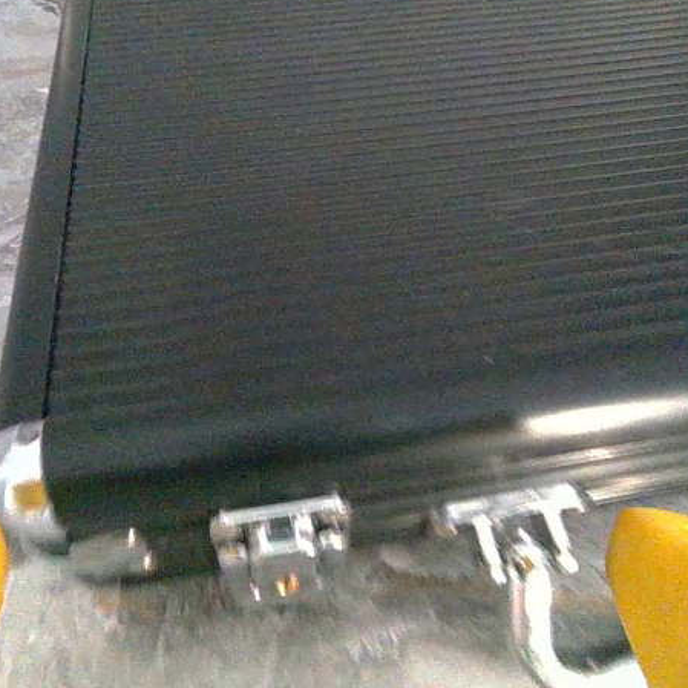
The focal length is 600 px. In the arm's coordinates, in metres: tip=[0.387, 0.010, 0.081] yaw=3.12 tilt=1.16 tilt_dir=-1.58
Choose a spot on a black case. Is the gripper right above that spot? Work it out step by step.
Black case: pixel (403, 235)
Going straight down, the gripper lands at: (307, 644)
Offset right in the image ≈ 0.022 m
Offset up in the image ≈ 0.064 m
Image right, in the arm's axes = (cos(yaw), sin(yaw)) = (cos(3.12), sin(3.12)) = (-1.000, 0.022)
Image up, in the arm's axes = (-sin(yaw), cos(yaw)) = (-0.022, -1.000)
Move = offset right · image right + offset up · image up = 0.022 · (-1.000, 0.022) + 0.064 · (-0.022, -1.000) = (-0.023, -0.064) m
Goal = tip + move = (0.387, 0.010) + (-0.023, -0.064) = (0.364, -0.054) m
Length of the move = √((-0.023)² + (-0.064)²) = 0.068 m
Lined up (within 0.02 m)? 0.068 ≥ 0.02, so no
